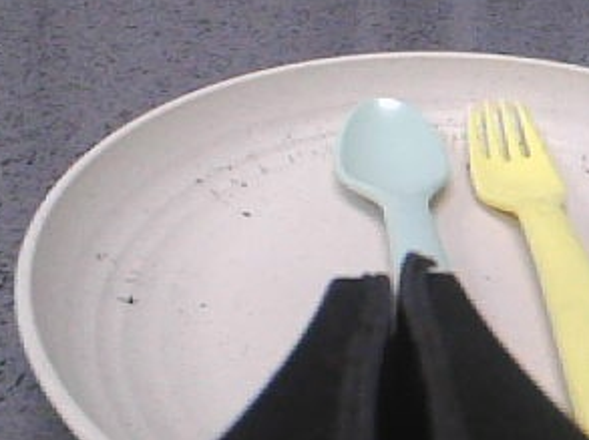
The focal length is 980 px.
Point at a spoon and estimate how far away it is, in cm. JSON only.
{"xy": [393, 159], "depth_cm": 29.2}
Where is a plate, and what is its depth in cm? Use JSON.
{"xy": [181, 254], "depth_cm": 25.2}
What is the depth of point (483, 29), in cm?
41.7
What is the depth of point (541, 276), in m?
0.243
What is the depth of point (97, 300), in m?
0.224
